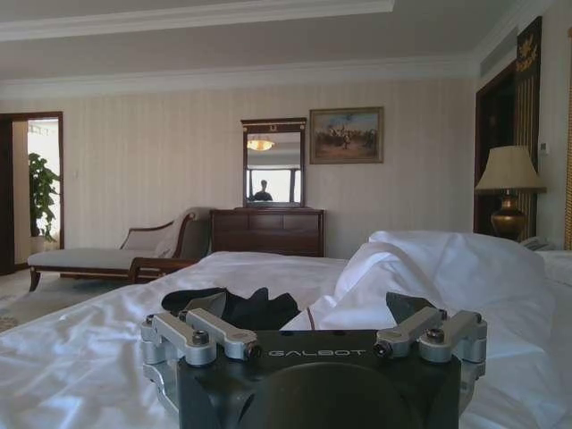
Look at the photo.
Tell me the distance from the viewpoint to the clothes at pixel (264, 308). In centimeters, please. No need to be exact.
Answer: Its depth is about 78 centimeters.
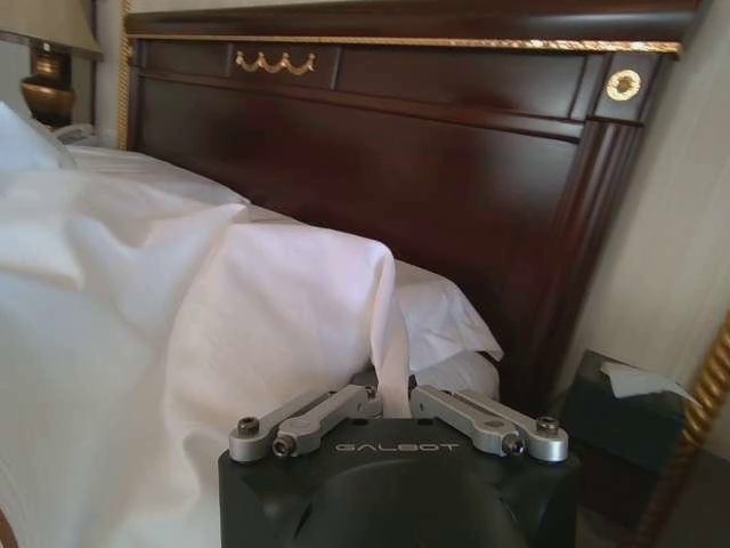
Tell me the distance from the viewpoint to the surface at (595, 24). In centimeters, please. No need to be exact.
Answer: Its depth is about 68 centimeters.
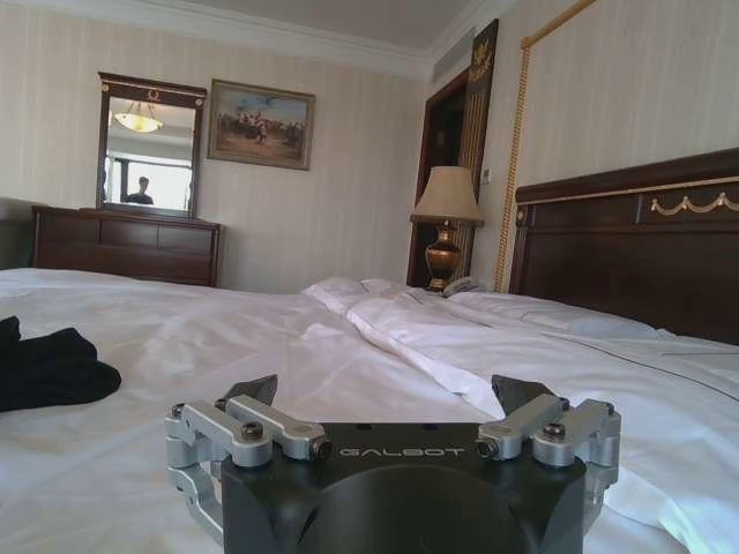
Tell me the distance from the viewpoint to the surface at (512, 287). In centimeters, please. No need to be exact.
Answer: Its depth is about 217 centimeters.
